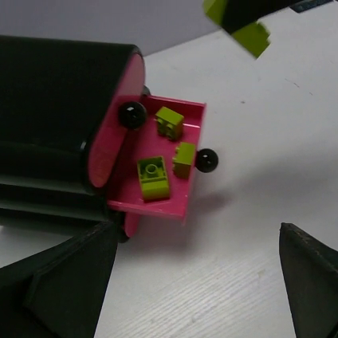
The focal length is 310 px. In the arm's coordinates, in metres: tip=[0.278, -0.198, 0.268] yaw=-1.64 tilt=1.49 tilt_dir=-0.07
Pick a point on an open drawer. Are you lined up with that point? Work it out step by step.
Open drawer: at (122, 183)
Spot straight below the gripper: (203, 335)
Gap right in the image ~ -0.099 m
Gap up in the image ~ 0.157 m
Image right, in the arm's axes = (cos(yaw), sin(yaw)) = (cos(-1.64), sin(-1.64)) = (-0.069, -0.998)
Image up, in the arm's axes = (-sin(yaw), cos(yaw)) = (0.998, -0.069)
Move = gap right * image right + gap up * image up = -0.099 * (-0.069, -0.998) + 0.157 * (0.998, -0.069) = (0.164, 0.088) m
New position = tip + move = (0.278, -0.198) + (0.164, 0.088) = (0.442, -0.110) m
Length of the move = sqrt(0.164**2 + 0.088**2) = 0.186 m
Lined up (within 0.02 m)? 0.186 >= 0.02, so no
